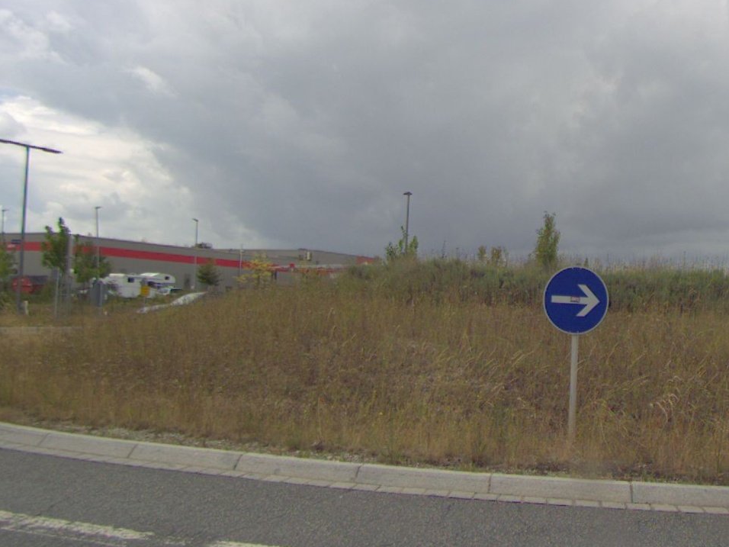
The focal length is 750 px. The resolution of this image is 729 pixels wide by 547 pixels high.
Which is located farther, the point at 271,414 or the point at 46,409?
the point at 46,409

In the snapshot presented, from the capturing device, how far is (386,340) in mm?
10002

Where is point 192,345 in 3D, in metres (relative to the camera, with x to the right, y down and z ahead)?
(-2.44, 1.02, 11.57)

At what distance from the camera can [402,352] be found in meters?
9.88

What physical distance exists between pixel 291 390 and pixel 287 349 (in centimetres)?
144

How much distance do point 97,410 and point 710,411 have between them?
6.38m

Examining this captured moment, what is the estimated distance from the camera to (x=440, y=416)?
7398mm

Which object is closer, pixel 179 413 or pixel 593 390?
pixel 179 413

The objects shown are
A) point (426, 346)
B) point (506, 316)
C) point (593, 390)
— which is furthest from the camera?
point (506, 316)

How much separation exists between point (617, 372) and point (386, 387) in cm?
269

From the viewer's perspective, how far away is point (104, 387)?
10.0m

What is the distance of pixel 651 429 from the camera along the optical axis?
22.9 ft

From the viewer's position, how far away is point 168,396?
26.7ft

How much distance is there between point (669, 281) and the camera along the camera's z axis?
1272cm

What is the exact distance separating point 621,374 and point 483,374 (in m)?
1.60

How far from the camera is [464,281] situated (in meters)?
13.0

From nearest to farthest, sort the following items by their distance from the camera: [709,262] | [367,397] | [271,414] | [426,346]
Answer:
[271,414], [367,397], [426,346], [709,262]

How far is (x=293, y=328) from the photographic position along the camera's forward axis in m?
11.1

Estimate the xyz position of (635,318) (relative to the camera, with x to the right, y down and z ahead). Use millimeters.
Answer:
(3972, 637, 10545)

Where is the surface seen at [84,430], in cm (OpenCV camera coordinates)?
(-251, 139, 745)

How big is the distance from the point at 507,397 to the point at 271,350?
3.80 m

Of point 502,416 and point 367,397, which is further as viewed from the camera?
point 367,397

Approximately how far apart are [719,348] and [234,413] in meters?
6.32
